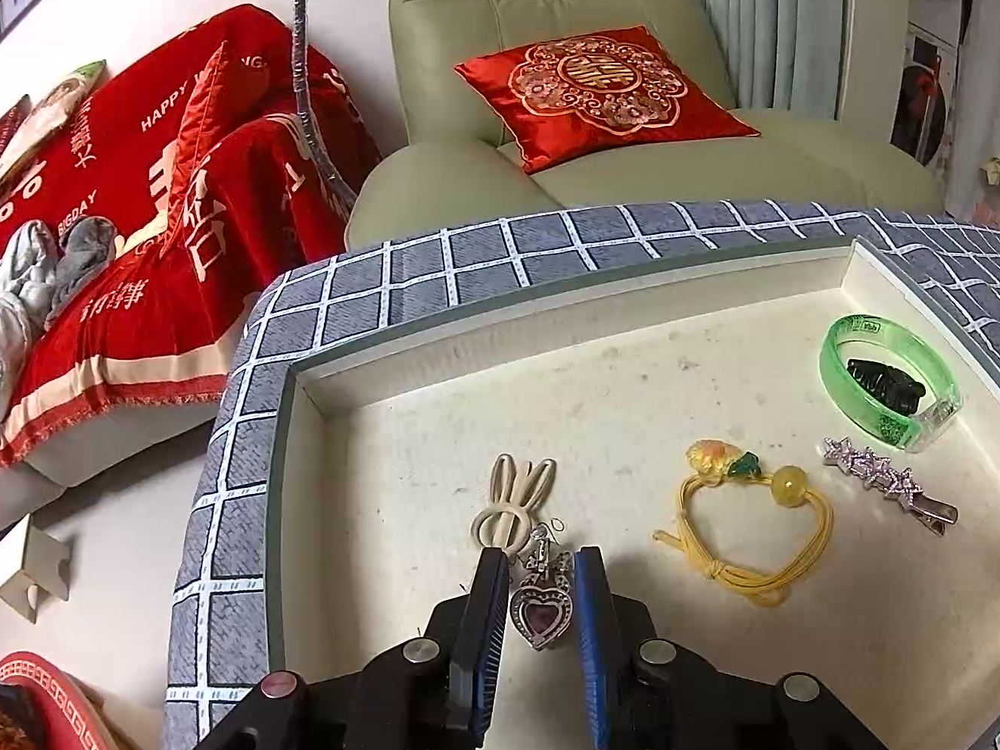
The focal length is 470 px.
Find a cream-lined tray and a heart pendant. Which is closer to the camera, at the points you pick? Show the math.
Cream-lined tray: at (598, 373), depth ~ 19.0 cm
Heart pendant: at (539, 613), depth ~ 12.7 cm
Comparison: 12.7 < 19.0
Closer to the camera: heart pendant
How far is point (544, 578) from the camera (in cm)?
13.3
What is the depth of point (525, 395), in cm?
18.6
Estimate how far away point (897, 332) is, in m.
0.18
